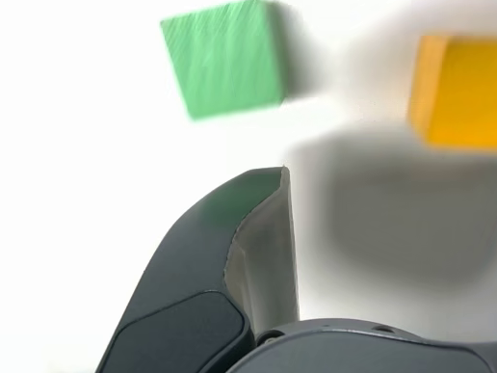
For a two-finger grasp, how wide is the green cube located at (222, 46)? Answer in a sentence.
A gripper closing on the green cube located at (222, 46) needs an opening of about 4.0cm.

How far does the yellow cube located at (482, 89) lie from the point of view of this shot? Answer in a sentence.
From the viewpoint of this photo, the yellow cube located at (482, 89) is 13.6cm away.

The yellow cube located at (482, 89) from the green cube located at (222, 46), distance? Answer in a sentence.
In the real scene, the yellow cube located at (482, 89) and the green cube located at (222, 46) are separated by 9.6cm, point to point.

